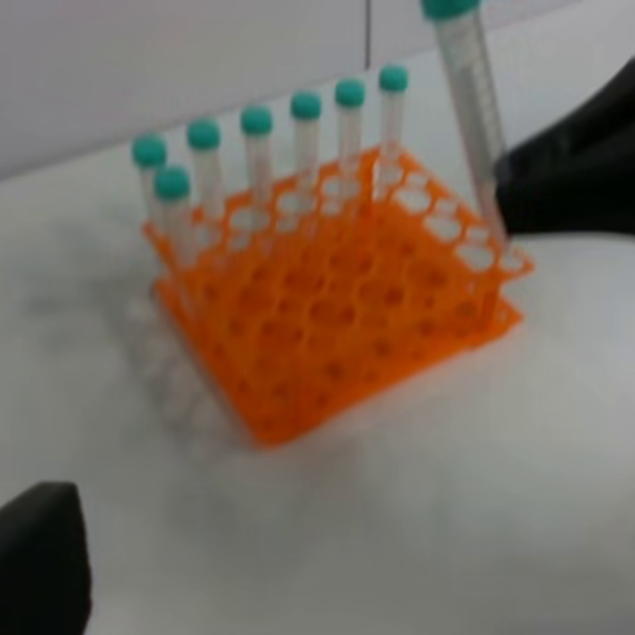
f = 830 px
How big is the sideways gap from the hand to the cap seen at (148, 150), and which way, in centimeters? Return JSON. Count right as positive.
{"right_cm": -13}
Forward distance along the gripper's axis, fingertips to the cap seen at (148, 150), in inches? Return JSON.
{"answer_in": 15}
